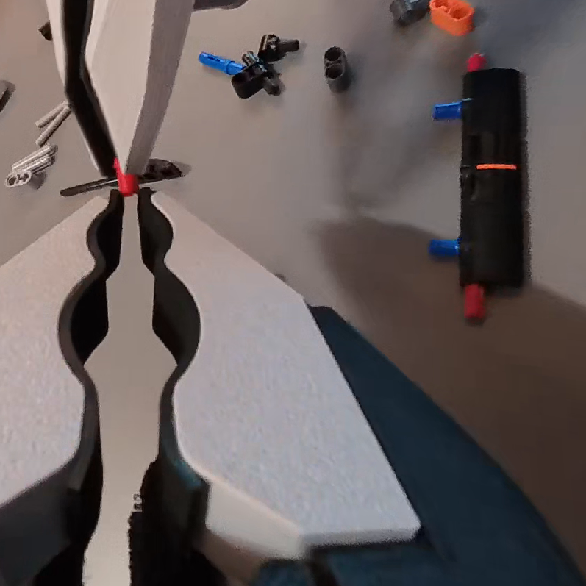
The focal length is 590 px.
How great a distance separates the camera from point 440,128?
21.2cm

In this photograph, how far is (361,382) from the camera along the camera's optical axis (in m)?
0.088

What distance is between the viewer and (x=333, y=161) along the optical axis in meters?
0.218

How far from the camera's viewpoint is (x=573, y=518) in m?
0.170

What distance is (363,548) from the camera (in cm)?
6.8

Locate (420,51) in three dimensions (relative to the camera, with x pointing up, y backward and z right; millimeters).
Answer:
(86, -223, 40)

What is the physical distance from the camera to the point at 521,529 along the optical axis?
74 mm

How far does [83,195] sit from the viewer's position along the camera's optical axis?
243 mm

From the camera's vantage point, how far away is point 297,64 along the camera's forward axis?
23.6 cm

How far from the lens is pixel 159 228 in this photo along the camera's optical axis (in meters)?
0.115
